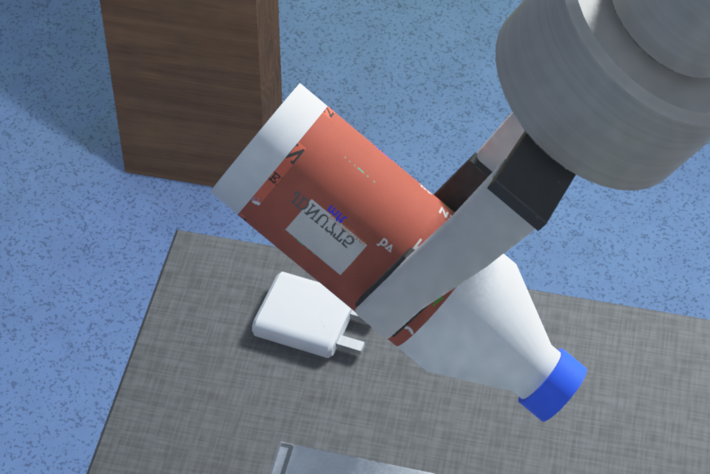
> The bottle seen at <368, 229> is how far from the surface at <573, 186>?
around 1525 millimetres
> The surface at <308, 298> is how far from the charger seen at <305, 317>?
around 14 millimetres
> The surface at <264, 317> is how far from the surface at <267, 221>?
around 242 millimetres
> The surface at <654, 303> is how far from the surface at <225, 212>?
around 551 millimetres
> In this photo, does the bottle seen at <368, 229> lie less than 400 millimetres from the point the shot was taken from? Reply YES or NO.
NO
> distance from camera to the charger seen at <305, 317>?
around 937 millimetres
